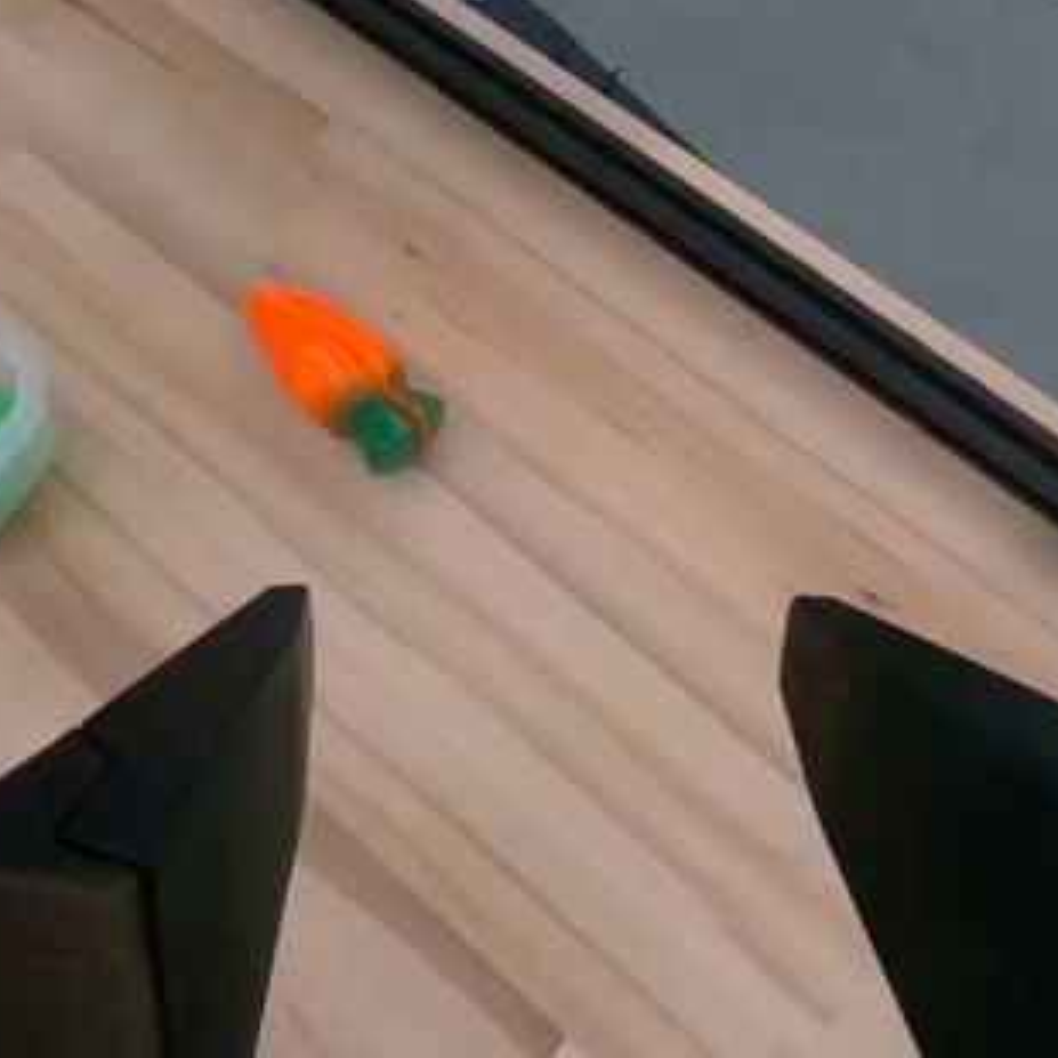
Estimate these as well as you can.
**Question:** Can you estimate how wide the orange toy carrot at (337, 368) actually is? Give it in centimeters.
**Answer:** 3.9

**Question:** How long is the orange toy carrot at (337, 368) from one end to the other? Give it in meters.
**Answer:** 0.091

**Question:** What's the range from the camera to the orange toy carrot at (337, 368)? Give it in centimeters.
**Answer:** 40.9

